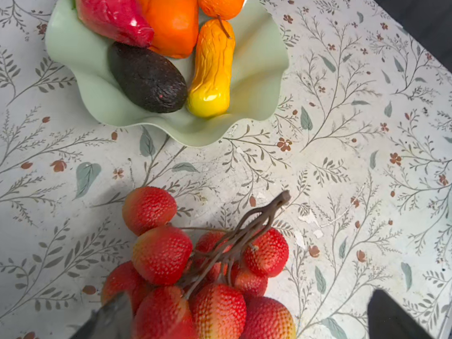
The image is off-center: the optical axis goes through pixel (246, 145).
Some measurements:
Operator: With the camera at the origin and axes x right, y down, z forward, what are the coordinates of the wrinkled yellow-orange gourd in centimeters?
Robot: (-4.0, -4.8, 27.4)
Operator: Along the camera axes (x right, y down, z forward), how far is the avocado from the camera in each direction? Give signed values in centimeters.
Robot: (-9.2, -6.1, 25.4)
